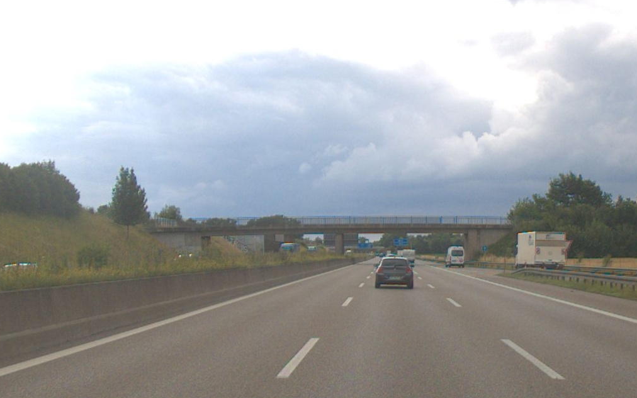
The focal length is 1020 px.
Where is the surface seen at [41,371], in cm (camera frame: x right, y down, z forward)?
(-367, 220, 1386)

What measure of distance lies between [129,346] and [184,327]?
4.25 meters

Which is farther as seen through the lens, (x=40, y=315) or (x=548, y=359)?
(x=40, y=315)

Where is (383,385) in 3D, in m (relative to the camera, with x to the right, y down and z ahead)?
(0.77, 2.12, 11.98)

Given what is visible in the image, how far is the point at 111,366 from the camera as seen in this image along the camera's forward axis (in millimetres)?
14411

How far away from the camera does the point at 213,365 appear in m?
14.5

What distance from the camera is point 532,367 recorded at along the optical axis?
13.9 meters

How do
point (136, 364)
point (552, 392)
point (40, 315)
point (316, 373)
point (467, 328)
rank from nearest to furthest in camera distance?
point (552, 392), point (316, 373), point (136, 364), point (40, 315), point (467, 328)

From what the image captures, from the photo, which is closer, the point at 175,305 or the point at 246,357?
the point at 246,357

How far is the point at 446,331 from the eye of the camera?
20.7 metres

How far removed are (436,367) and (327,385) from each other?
2.40m

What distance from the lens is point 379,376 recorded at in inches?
510

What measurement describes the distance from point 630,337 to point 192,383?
10.1m

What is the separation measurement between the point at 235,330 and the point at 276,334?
132cm

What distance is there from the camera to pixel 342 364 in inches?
565

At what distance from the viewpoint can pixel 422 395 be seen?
11.1 meters

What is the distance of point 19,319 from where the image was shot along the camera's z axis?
626 inches

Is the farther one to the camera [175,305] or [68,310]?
[175,305]

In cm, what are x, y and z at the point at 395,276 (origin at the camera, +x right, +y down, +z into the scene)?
(339, 325, 4460)

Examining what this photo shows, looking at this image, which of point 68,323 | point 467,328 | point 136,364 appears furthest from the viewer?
point 467,328

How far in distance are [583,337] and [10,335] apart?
10.4 m

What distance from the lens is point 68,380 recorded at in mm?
12840

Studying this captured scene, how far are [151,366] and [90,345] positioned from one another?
11.6ft
